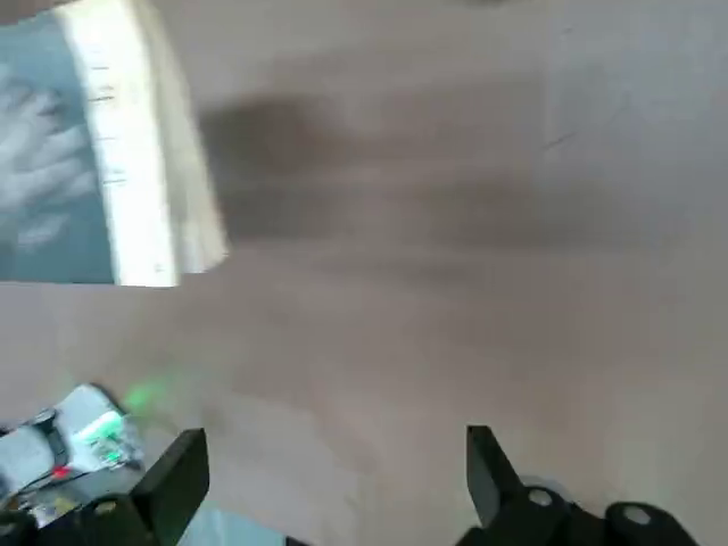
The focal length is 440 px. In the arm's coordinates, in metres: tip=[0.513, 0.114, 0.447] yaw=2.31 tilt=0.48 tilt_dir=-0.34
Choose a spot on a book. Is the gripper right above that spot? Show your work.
Book: pixel (107, 192)
Spot straight below the gripper: (509, 210)
Gap right in the picture: about -0.278 m
Gap up in the picture: about 0.052 m
Picture right, in the arm's axes = (cos(yaw), sin(yaw)) = (cos(2.31), sin(2.31)) = (-0.674, 0.739)
Picture up, in the arm's axes = (-sin(yaw), cos(yaw)) = (-0.739, -0.674)
Move = gap right * picture right + gap up * picture up = -0.278 * (-0.674, 0.739) + 0.052 * (-0.739, -0.674) = (0.149, -0.240) m
New position = tip + move = (0.513, 0.114) + (0.149, -0.240) = (0.662, -0.126) m
Length of the move = sqrt(0.149^2 + (-0.240)^2) = 0.282 m
Lined up (within 0.02 m)? 0.282 >= 0.02, so no
